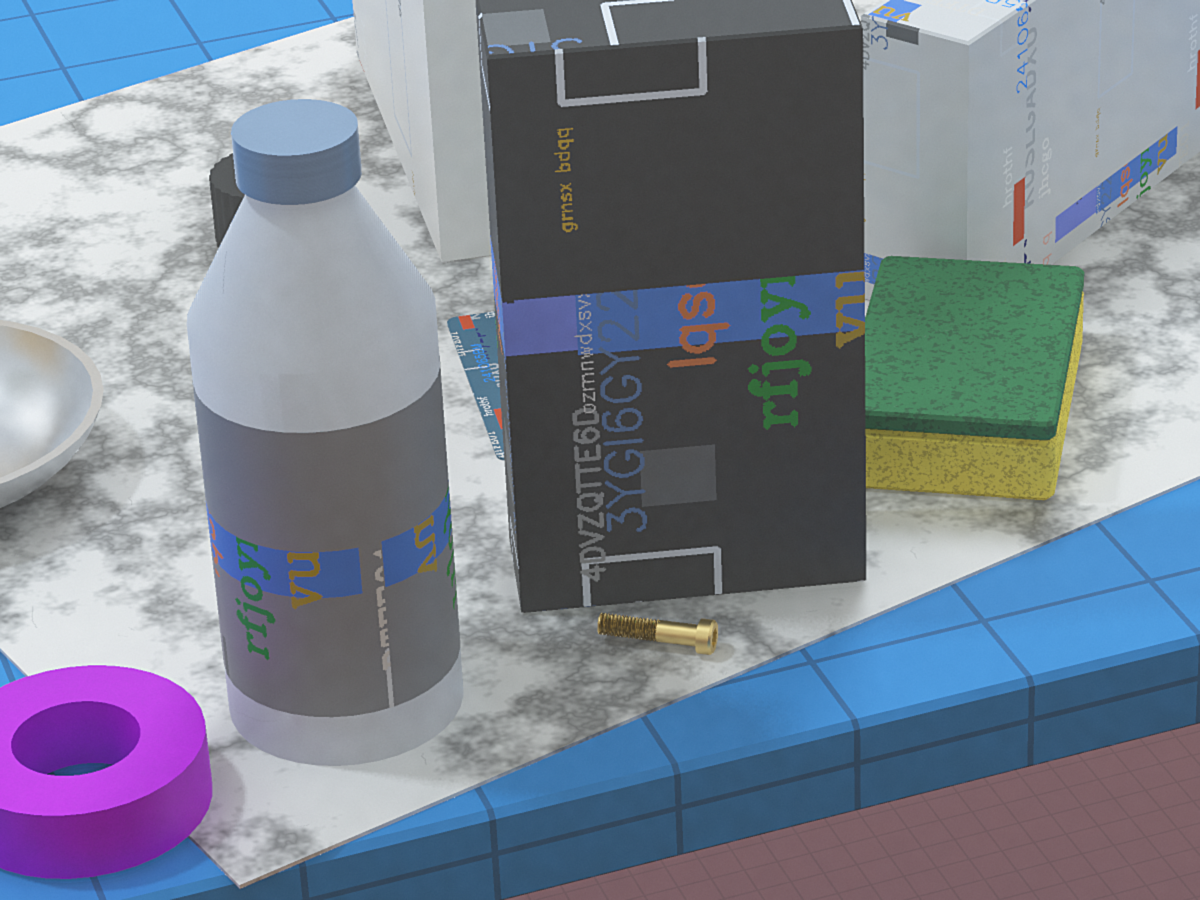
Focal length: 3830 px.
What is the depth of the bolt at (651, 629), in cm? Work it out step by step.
Real size ≈ 3.2 cm
Endpoints: (598, 623), (717, 638)
Size in the image = √((717 - 598)² + (638 - 623)²) = 120 px
Depth = focal length × real size / size in the image = 3830 × 3.2 / 120 = 102.1 cm
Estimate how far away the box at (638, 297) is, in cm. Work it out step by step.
Real size ≈ 9.5 cm
Endpoints: (495, 306), (864, 283)
Size in the image = √((864 - 495)² + (306 - 283)²) = 370 px
Depth = focal length × real size / size in the image = 3830 × 9.5 / 370 = 98.3 cm
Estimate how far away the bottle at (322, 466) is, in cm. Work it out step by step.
Real size ≈ 17.0 cm
Endpoints: (294, 99), (346, 764)
Size in the image = √((346 - 294)² + (764 - 99)²) = 667 px
Depth = focal length × real size / size in the image = 3830 × 17.0 / 667 = 97.6 cm
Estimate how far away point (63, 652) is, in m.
1.013
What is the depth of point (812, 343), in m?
0.986
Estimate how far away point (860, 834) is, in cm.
227.8
